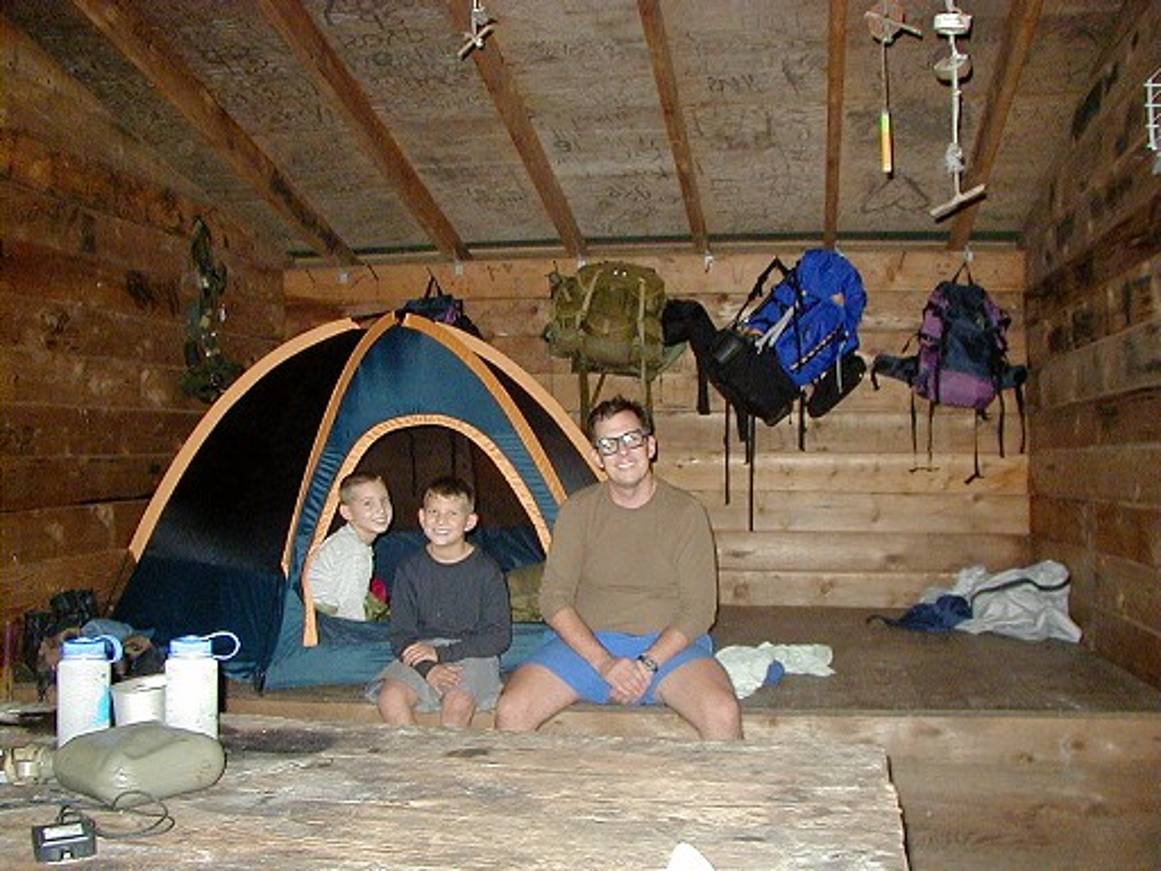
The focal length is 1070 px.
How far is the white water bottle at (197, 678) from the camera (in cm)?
181.8
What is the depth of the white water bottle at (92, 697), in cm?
182.8
